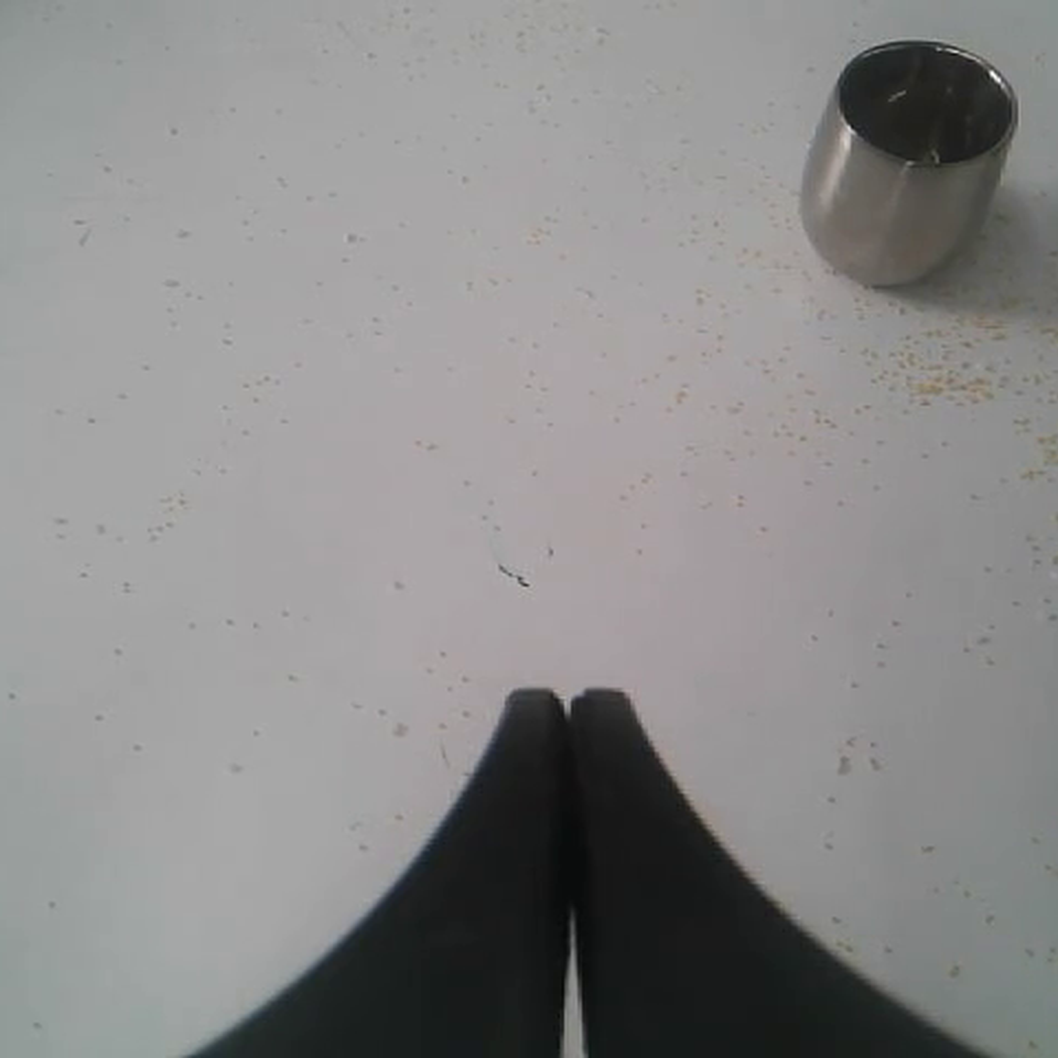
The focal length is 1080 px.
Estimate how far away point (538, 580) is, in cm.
39.7
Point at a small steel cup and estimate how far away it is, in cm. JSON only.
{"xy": [902, 170], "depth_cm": 39.2}
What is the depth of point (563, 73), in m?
0.530
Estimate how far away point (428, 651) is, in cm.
38.4
